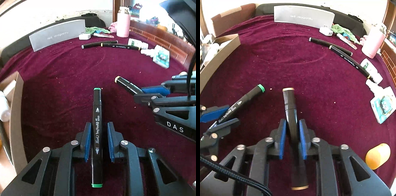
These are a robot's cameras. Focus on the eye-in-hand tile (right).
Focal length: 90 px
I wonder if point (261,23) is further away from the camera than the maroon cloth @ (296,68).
yes
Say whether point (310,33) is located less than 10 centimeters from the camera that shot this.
no
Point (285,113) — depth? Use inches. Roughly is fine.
Somewhere near 5 inches.
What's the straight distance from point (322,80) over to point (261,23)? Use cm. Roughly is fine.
About 45 centimeters apart.
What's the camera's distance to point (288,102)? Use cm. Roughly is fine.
12 centimeters from the camera.
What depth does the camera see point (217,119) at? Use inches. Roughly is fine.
Close to 4 inches.
